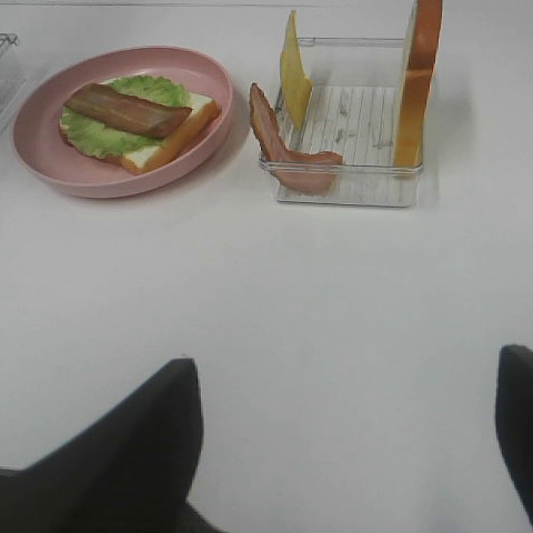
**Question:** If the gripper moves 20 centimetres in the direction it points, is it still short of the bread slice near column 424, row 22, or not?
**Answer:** Yes.

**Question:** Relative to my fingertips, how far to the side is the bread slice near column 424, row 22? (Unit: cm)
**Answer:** Should be 7.1 centimetres right.

